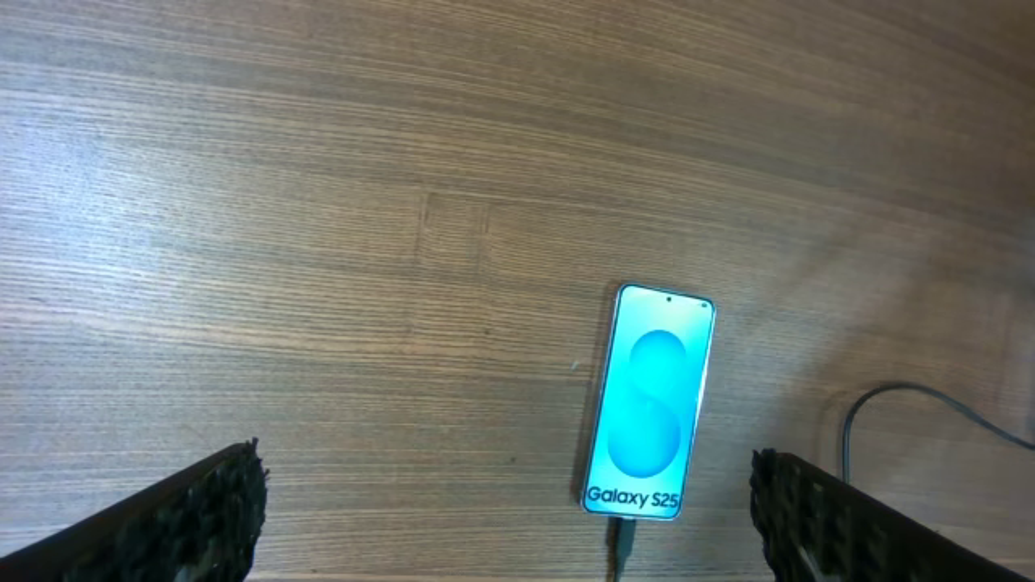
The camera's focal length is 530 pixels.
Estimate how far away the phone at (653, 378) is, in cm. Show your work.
True size ≈ 14.5 cm
Opposite edges: (630, 517), (668, 292)
Size in the image = sqrt((668 - 630)^2 + (517 - 292)^2) = 228 px
Distance = focal length * true size / size in the image = 530 * 14.5 / 228 = 33.7 cm
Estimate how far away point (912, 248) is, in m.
0.401
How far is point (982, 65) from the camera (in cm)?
41.7
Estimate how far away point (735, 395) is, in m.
0.360
